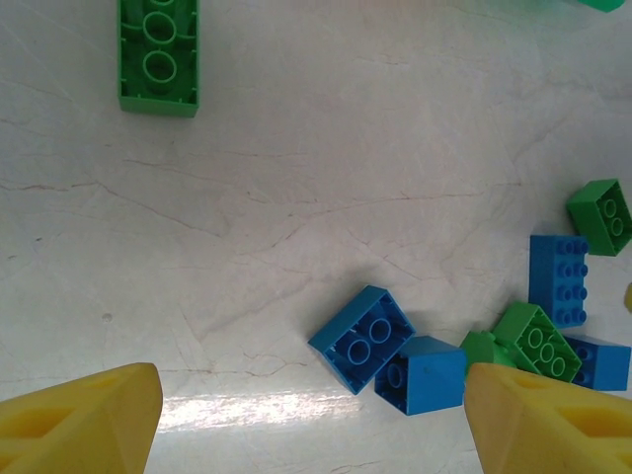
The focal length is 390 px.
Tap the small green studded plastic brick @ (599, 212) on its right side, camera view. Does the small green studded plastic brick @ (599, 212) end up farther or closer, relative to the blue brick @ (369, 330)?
closer

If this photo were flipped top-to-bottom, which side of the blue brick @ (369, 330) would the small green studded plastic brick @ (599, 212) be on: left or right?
right

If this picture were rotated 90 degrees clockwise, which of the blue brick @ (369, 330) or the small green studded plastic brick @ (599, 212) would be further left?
the blue brick

